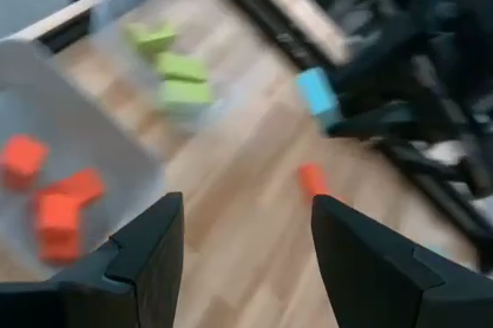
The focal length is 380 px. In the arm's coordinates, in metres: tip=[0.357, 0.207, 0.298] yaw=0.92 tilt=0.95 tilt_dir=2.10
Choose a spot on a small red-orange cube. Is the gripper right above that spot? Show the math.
Small red-orange cube: at (24, 153)
Where the gripper would land: (76, 312)
Error right in the image ≈ -0.074 m
Error up in the image ≈ 0.114 m
Image right, in the arm's axes = (cos(yaw), sin(yaw)) = (cos(0.92), sin(0.92)) = (0.606, 0.796)
Image up, in the arm's axes = (-sin(yaw), cos(yaw)) = (-0.796, 0.606)
Move = error right × image right + error up × image up = -0.074 × (0.606, 0.796) + 0.114 × (-0.796, 0.606) = (-0.136, 0.010) m
New position = tip + move = (0.357, 0.207) + (-0.136, 0.010) = (0.221, 0.217) m
Length of the move = √((-0.136)² + 0.010²) = 0.136 m
Lined up (within 0.02 m)? 0.136 ≥ 0.02, so no
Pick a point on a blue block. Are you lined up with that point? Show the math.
Blue block: at (314, 89)
Where the gripper would land: (76, 312)
Error right in the image ≈ 0.101 m
Error up in the image ≈ 0.131 m
Image right, in the arm's axes = (cos(yaw), sin(yaw)) = (cos(0.92), sin(0.92)) = (0.606, 0.796)
Image up, in the arm's axes = (-sin(yaw), cos(yaw)) = (-0.796, 0.606)
Move = error right × image right + error up × image up = 0.101 × (0.606, 0.796) + 0.131 × (-0.796, 0.606) = (-0.043, 0.160) m
New position = tip + move = (0.357, 0.207) + (-0.043, 0.160) = (0.314, 0.367) m
Length of the move = √((-0.043)² + 0.160²) = 0.166 m
Lined up (within 0.02 m)? 0.166 ≥ 0.02, so no
